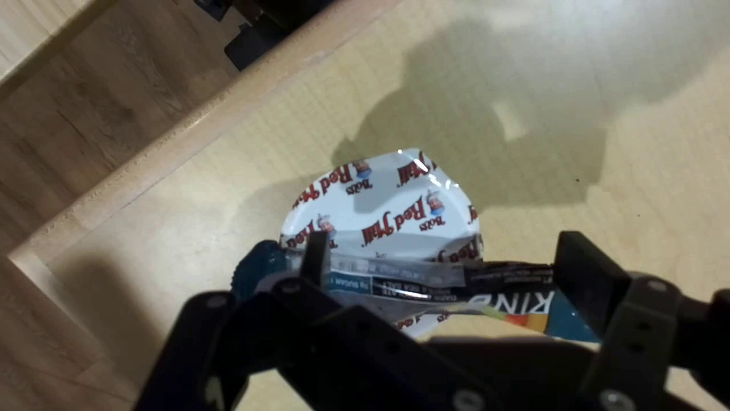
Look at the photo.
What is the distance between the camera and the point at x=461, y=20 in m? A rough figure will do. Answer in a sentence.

Seen from the camera, the point at x=461, y=20 lies at a depth of 0.25 m.

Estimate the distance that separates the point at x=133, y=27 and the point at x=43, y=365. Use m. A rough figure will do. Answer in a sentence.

distance from the point at x=133, y=27 to the point at x=43, y=365 is roughly 0.96 m

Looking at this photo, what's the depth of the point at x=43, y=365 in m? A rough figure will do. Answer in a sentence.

The depth of the point at x=43, y=365 is 1.18 m.

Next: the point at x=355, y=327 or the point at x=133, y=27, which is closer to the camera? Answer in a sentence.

Depth-wise, of the point at x=355, y=327 and the point at x=133, y=27, the nearer is the point at x=355, y=327.

